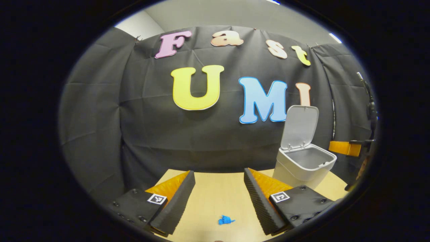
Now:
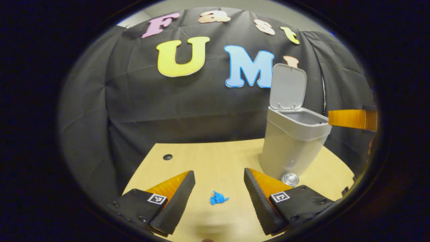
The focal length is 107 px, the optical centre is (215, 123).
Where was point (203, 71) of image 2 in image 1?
[218, 105]
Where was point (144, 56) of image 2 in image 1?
[159, 84]
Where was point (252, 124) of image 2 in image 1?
[264, 157]
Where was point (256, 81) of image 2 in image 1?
[268, 115]
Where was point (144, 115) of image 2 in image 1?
[159, 142]
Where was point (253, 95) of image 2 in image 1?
[265, 129]
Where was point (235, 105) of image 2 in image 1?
[248, 139]
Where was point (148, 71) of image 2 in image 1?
[163, 100]
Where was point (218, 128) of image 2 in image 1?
[230, 161]
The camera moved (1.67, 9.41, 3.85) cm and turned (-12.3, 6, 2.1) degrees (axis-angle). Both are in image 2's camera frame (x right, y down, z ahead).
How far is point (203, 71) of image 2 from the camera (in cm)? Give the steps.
Match in image 1: (218, 105)
Lens distortion: too large to triangulate
Estimated depth ≈ 56.5 cm
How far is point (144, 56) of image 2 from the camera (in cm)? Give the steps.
Match in image 1: (159, 84)
Lens distortion: too large to triangulate
Estimated depth ≈ 47.5 cm
